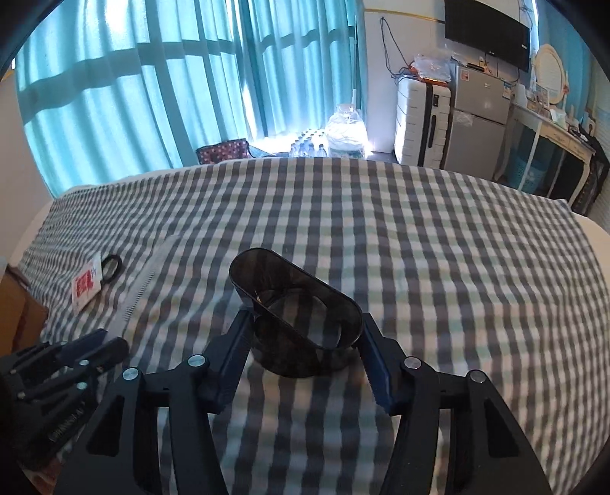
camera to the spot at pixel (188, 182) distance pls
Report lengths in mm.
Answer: 243 mm
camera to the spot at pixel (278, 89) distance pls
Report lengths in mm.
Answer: 1409 mm
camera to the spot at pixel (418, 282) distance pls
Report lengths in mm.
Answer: 141 mm
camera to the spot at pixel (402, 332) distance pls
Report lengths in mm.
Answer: 122 mm
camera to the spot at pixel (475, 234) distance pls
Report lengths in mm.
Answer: 160 mm
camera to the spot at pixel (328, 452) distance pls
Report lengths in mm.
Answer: 85 mm
